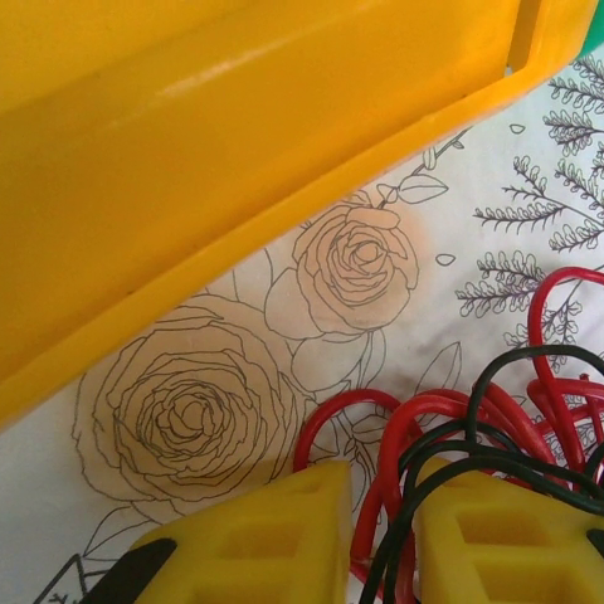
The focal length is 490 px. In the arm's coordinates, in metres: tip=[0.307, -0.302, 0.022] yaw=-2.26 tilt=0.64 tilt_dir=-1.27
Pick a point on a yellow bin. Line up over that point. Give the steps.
Yellow bin: at (146, 139)
Spot straight below the gripper: (379, 482)
Offset right in the image ≈ -0.040 m
Offset up in the image ≈ 0.046 m
Image right, in the arm's axes = (cos(yaw), sin(yaw)) = (cos(-2.26), sin(-2.26)) = (-0.636, -0.772)
Image up, in the arm's axes = (-sin(yaw), cos(yaw)) = (0.772, -0.636)
Move = offset right · image right + offset up · image up = -0.040 · (-0.636, -0.772) + 0.046 · (0.772, -0.636) = (0.061, 0.002) m
Goal = tip + move = (0.307, -0.302) + (0.061, 0.002) = (0.368, -0.300) m
Distance to move = √(0.061² + 0.002²) = 0.061 m
Lined up already (within 0.02 m)? 0.061 ≥ 0.02, so no
